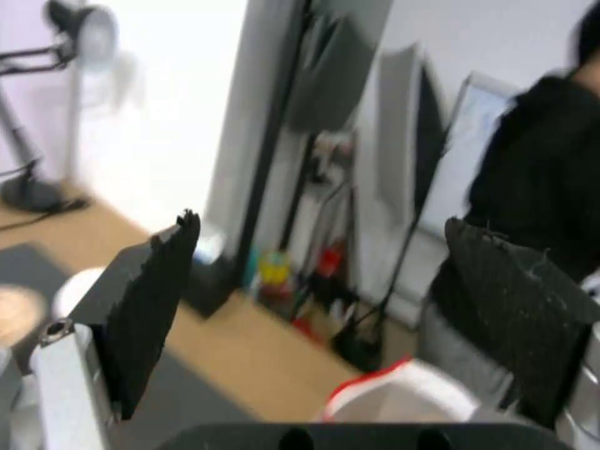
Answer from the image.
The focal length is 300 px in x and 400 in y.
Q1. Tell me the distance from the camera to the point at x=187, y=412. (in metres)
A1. 0.56

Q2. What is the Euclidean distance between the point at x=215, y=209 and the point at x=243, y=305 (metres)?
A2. 0.24

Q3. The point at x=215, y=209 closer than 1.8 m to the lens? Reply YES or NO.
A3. YES

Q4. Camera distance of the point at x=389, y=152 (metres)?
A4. 1.61

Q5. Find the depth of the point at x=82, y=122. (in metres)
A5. 0.98

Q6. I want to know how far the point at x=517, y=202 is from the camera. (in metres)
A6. 0.75

